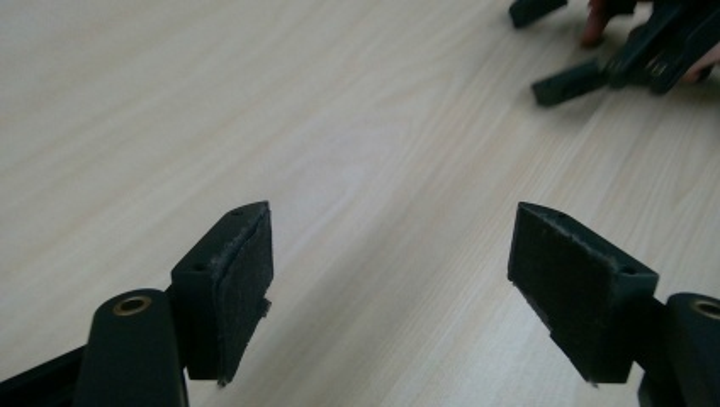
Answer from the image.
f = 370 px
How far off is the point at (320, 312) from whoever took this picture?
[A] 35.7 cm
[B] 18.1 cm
[B]
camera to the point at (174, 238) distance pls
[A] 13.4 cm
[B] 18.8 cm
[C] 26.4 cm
[B]
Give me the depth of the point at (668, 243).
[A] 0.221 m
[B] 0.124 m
[A]
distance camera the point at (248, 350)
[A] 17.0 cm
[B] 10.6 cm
[A]
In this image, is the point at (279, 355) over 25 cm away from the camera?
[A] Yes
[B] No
[B]
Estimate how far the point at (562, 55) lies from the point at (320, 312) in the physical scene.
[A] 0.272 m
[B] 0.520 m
[A]
